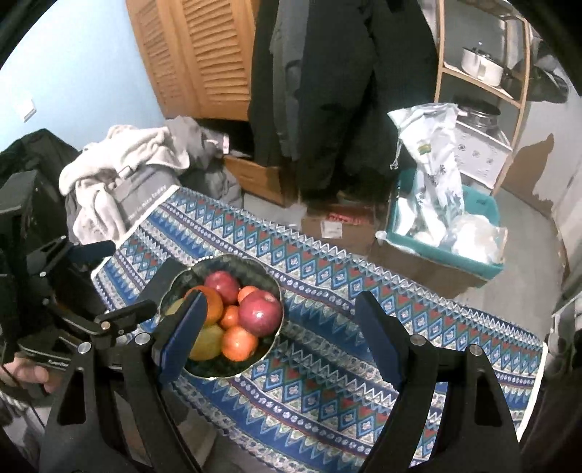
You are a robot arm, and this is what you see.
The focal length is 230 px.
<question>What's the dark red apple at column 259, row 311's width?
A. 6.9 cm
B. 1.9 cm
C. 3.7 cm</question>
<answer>A.</answer>
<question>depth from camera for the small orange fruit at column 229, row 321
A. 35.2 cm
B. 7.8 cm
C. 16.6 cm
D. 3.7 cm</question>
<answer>A.</answer>
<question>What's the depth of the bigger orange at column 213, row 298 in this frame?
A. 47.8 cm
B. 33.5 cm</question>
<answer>B.</answer>
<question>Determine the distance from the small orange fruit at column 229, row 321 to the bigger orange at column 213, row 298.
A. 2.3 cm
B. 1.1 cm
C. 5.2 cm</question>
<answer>C.</answer>
